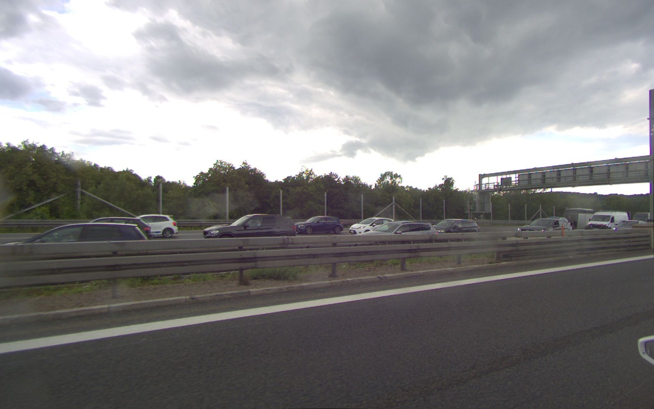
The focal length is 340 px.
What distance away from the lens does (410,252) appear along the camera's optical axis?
26.0 ft

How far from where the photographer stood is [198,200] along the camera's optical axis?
61.5 metres

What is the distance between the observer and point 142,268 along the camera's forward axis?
5209 mm

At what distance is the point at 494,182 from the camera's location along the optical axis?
52.8 m

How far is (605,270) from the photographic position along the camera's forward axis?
8621 millimetres

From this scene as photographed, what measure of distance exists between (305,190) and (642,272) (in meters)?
61.4

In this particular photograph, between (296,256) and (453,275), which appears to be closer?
(296,256)

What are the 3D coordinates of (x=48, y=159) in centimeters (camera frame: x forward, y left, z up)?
(4695, 3929, 636)

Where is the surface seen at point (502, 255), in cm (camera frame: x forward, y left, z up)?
(1000, -515, -140)

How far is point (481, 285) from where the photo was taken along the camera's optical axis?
691cm

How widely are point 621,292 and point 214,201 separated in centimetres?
5782

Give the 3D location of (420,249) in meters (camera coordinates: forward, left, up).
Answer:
(8.10, -2.19, -0.99)

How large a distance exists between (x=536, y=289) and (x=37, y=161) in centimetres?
6066

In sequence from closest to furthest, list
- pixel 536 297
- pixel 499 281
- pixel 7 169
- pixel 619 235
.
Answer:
pixel 536 297, pixel 499 281, pixel 619 235, pixel 7 169

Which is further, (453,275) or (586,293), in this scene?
(453,275)

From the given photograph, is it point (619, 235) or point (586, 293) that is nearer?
point (586, 293)

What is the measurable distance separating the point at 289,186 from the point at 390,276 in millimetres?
62153

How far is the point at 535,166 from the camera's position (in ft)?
158

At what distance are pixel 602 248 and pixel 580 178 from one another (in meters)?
37.9

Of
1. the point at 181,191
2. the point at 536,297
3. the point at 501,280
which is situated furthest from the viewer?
the point at 181,191

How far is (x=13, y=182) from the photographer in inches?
1699

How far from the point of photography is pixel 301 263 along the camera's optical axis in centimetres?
655

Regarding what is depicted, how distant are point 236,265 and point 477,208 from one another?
56627mm
